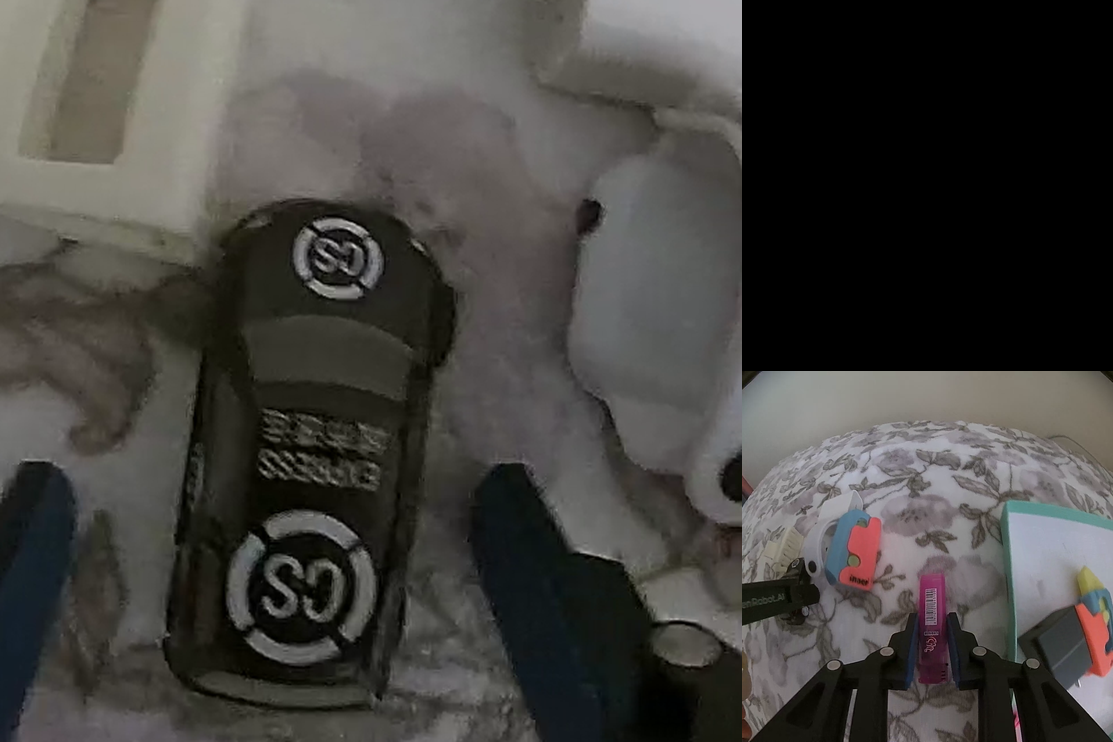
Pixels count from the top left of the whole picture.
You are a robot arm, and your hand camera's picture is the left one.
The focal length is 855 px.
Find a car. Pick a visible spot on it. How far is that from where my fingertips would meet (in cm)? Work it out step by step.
Where the fingertips would meet: pixel (264, 487), depth ≈ 13.1 cm
Car: pixel (303, 464), depth ≈ 9.9 cm
Ahead = object depth − fingertip depth = 9.9 − 13.1 = -3.2 cm
Right of the fingertips ≈ 0.5 cm
Down from the fingertips ≈ -1.1 cm
Distance = √(ahead² + right² + down²) = √((-3.2)² + 0.5² + (-1.1)²) = 3.4 cm
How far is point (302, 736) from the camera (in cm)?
11.8
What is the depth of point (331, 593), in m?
0.10
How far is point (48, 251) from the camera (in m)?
0.13
